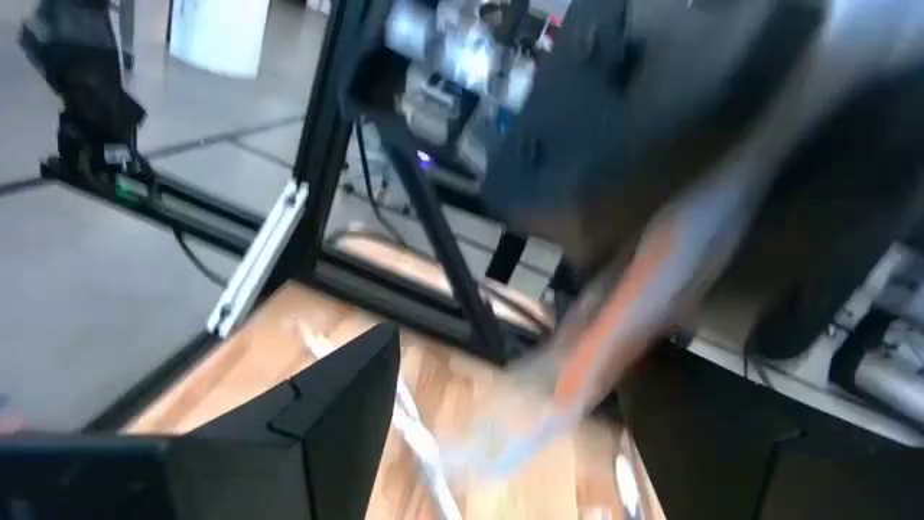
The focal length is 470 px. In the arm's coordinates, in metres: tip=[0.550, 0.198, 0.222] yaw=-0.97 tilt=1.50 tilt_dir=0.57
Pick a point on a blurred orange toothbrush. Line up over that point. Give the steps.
Blurred orange toothbrush: at (614, 325)
Going straight down, the gripper lands at: (507, 341)
Gap right in the image ≈ 0.007 m
Gap up in the image ≈ -0.025 m (as if seen from straight overhead; perspective puts the point's pixel above the landing spot)
Image right, in the arm's axes = (cos(yaw), sin(yaw)) = (cos(-0.97), sin(-0.97)) = (0.565, -0.825)
Image up, in the arm's axes = (-sin(yaw), cos(yaw)) = (0.825, 0.565)
Move = gap right * image right + gap up * image up = 0.007 * (0.565, -0.825) + (-0.025) * (0.825, 0.565) = (-0.017, -0.020) m
Goal = tip + move = (0.550, 0.198) + (-0.017, -0.020) = (0.533, 0.178) m
Distance to move = sqrt((-0.017)^2 + (-0.020)^2) = 0.026 m
Lined up before the move (within 0.02 m)? 0.026 >= 0.02, so no
